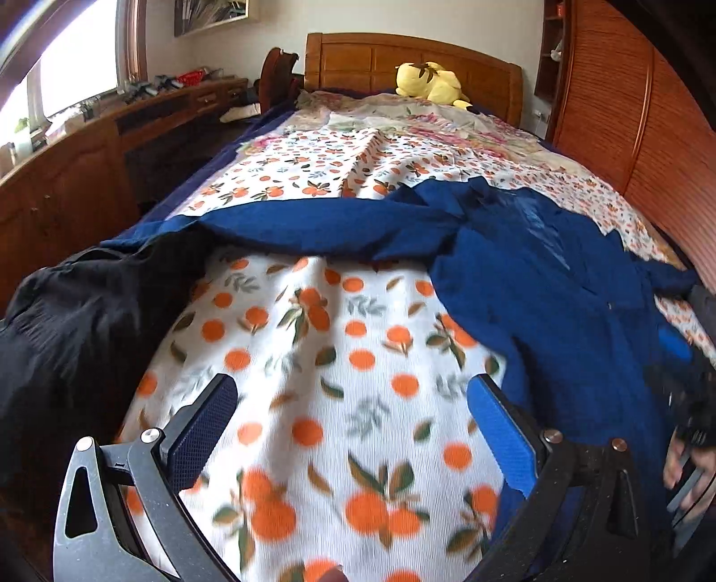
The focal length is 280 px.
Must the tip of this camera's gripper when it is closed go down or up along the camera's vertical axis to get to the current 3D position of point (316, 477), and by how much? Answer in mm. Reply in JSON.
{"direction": "down", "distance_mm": 62}

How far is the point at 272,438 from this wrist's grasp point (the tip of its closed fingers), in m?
0.06

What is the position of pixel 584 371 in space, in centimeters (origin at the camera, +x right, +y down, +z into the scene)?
(21.1, 6.3, 17.7)

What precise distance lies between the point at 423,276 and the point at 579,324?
0.18m

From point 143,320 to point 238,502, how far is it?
0.514ft

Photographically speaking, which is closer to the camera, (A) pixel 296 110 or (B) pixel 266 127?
(B) pixel 266 127

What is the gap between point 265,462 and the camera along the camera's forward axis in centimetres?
12.8

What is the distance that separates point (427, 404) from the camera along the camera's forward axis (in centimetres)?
17.3

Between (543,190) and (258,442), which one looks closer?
(258,442)

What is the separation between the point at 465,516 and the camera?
110 millimetres

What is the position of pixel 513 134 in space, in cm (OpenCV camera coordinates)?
(85.9, -88.5, 108.4)

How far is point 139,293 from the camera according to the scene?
0.18m

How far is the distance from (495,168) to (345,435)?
0.72m

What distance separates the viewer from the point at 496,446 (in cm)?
8.0

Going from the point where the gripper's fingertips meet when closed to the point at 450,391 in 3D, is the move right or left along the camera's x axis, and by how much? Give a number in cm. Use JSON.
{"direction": "right", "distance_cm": 7.0}

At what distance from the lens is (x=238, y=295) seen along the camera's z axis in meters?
0.24

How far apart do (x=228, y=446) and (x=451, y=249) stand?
0.27 metres

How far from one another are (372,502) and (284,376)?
9.5 centimetres

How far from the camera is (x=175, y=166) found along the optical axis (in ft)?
3.00

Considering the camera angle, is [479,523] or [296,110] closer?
[479,523]

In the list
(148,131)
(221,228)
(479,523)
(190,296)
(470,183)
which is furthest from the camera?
(148,131)

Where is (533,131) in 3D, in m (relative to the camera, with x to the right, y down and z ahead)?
(1.337, -1.250, 1.411)

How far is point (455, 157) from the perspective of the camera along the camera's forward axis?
0.60 metres

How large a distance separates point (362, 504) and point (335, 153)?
0.63 m

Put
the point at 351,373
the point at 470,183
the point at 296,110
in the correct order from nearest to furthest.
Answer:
the point at 351,373 → the point at 470,183 → the point at 296,110

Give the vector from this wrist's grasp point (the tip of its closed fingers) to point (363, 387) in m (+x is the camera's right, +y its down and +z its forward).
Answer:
(0.008, 0.024, 0.053)

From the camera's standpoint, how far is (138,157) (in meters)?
0.77
